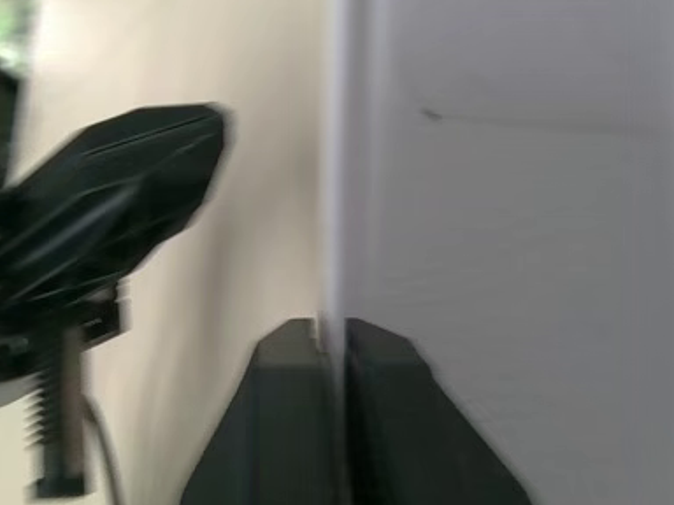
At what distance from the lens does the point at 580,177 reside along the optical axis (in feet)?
0.37

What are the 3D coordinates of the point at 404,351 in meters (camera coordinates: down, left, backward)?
(0.011, -0.008, -0.079)

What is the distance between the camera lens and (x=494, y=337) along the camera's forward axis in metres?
0.10

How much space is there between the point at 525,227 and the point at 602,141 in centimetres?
2.0

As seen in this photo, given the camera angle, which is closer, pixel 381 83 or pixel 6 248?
pixel 381 83

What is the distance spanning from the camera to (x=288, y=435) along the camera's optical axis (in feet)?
0.22

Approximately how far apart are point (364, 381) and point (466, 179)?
1.82 inches

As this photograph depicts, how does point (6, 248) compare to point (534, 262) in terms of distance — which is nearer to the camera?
point (534, 262)

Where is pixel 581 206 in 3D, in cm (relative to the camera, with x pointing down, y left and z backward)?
(-0.7, -3.8, -11.3)

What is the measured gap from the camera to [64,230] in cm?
14.4

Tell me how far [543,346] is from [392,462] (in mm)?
46

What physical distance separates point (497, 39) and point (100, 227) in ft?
0.28

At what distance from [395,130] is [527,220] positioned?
2.5cm

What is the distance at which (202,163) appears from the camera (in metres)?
0.14

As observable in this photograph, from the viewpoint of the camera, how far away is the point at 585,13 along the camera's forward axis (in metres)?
0.12

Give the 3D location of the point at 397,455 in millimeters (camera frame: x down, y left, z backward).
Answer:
(19, -6, -66)

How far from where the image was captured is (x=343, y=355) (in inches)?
3.23

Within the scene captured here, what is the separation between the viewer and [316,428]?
2.69 inches

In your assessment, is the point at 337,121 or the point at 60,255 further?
the point at 60,255

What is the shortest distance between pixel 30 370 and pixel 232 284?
0.415 feet

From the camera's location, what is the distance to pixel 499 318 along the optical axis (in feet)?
0.34
